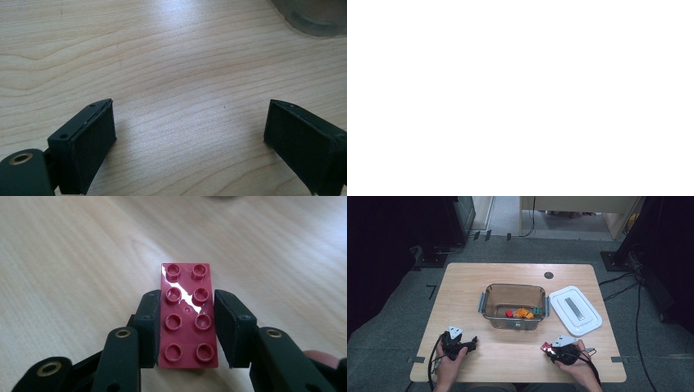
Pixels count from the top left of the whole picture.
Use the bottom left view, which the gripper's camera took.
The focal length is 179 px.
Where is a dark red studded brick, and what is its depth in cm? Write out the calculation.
Pixel: (188, 314)
Opposite edges: (188, 263), (188, 367)
Size in pixels = 367 - 263 = 104 px
True size ≈ 5.8 cm
Distance = focal length * true size / size in pixels = 179 * 5.8 / 104 = 10.0 cm
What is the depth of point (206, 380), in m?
0.10
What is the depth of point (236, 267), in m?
0.13
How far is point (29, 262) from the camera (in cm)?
13.1
